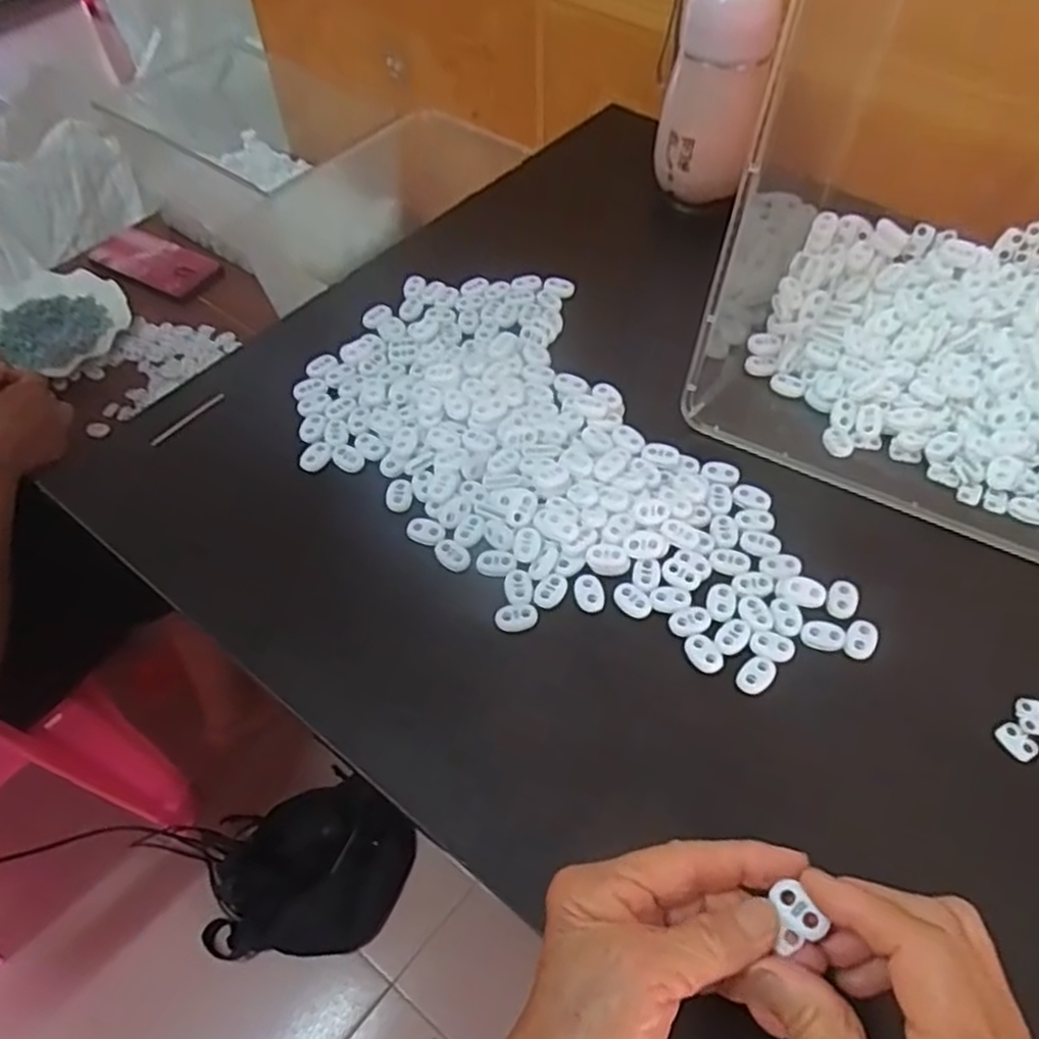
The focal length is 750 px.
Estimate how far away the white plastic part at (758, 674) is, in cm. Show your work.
Edges: (735, 676), (776, 676)
Physical size ≈ 2.1 cm
Size in the image = 776 − 735 = 41 px
Depth = focal length × physical size ÷ size in the image = 750 × 2.1 ÷ 41 = 38.4 cm
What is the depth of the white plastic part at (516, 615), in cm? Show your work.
Edges: (494, 617), (538, 617)
Physical size ≈ 2.4 cm
Size in the image = 538 − 494 = 44 px
Depth = focal length × physical size ÷ size in the image = 750 × 2.4 ÷ 44 = 40.9 cm
